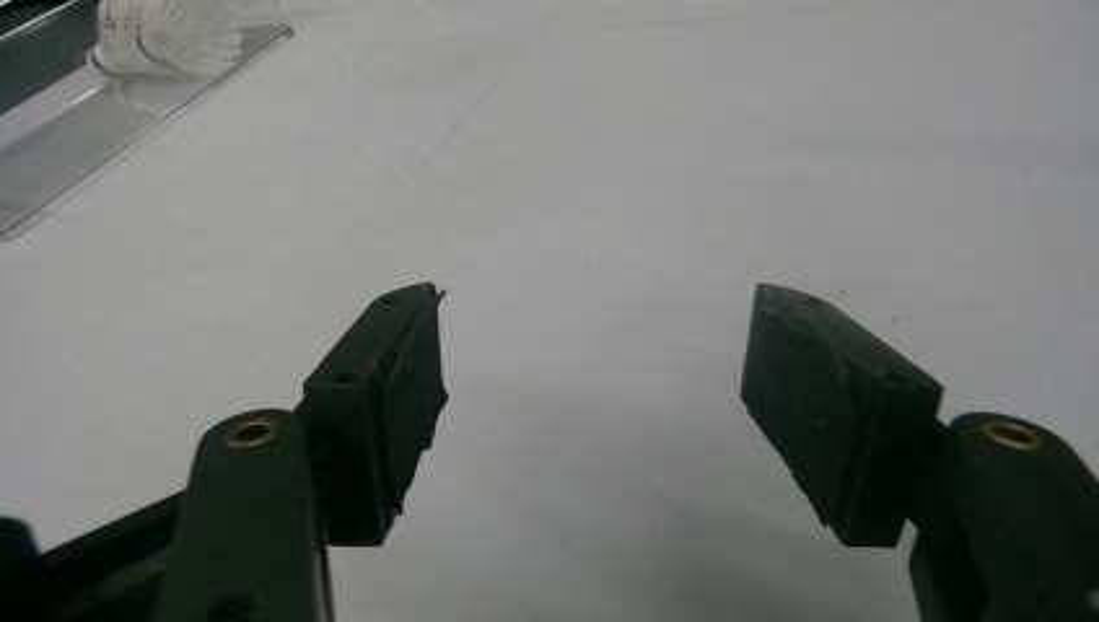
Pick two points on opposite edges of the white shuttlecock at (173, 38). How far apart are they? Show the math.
True span ≈ 10.2 cm
Edge pixels: (99, 38), (239, 38)
Apparent span = 239 - 99 = 140 px
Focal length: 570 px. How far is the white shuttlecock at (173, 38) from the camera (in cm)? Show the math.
Distance from the camera = focal length × true span / apparent span = 570 × 10.2 / 140 = 41.5 cm
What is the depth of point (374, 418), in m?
0.071
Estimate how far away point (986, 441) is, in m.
0.062
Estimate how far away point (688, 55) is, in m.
0.259
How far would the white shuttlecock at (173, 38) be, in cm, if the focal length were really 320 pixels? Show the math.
Distance from the camera = focal length × true span / apparent span = 320 × 10.2 / 140 = 23.3 cm
